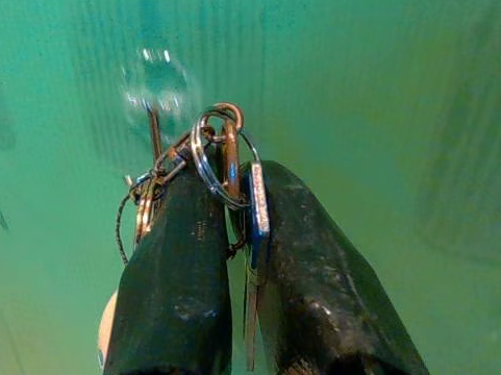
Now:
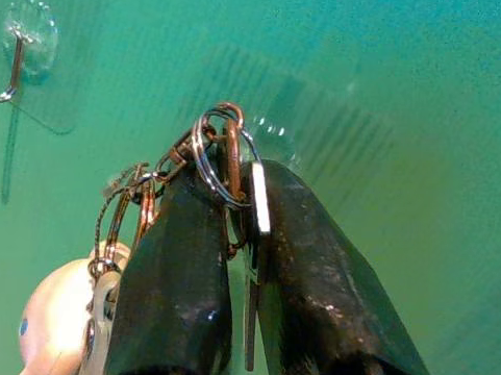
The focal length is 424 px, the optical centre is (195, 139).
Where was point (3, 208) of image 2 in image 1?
[8, 234]
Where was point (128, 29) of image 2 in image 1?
[1, 22]
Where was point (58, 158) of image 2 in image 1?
[19, 170]
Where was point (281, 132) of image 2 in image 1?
[164, 54]
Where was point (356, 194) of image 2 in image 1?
[260, 83]
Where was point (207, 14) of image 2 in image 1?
out of view
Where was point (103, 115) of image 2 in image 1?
[27, 112]
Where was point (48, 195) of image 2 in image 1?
[30, 207]
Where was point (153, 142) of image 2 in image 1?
[74, 118]
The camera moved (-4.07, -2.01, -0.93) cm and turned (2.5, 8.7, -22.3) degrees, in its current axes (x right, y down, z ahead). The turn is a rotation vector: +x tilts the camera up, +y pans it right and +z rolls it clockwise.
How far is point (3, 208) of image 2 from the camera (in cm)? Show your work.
Match in image 1: (8, 234)
Lens distortion: small
With the camera's turn undone = (8, 234) rotated by (-2.5, -8.7, 22.3) degrees = (-104, 163)
Parallax in x = -104 - 3 = -107 px
Pixels from centre = -104 - 195 = -299 px
Depth = (focal length * move right - pixels from centre * move ahead) / parallax = (424 * (-4.07) - (-299) * (-0.93)) / (-107) = (-1725.68 - 278.07) / (-107) = -2003.75 / (-107) = 18.7 cm
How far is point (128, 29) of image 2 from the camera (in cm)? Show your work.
Match in image 1: (1, 22)
Lens distortion: small
With the camera's turn undone = (1, 22) rotated by (-2.5, -8.7, 22.3) degrees = (-16, -48)
Parallax in x = -16 - 128 = -144 px
Pixels from centre = -16 - 195 = -211 px
Depth = (focal length * move right - pixels from centre * move ahead) / parallax = (424 * (-4.07) - (-211) * (-0.93)) / (-144) = (-1725.68 - 196.23) / (-144) = -1921.91 / (-144) = 13.3 cm
